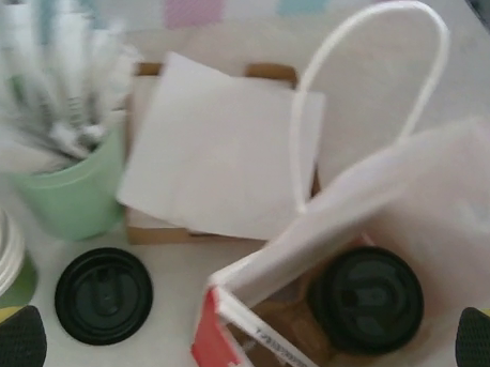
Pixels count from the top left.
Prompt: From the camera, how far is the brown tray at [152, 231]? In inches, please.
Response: Approximately 16.7 inches

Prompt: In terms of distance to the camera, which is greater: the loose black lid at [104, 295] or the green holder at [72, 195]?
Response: The loose black lid

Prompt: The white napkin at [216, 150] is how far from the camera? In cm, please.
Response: Approximately 47.5 centimetres

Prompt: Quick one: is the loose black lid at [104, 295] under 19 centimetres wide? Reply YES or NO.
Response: YES

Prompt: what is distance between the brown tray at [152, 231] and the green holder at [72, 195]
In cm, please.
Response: Approximately 9.8 centimetres

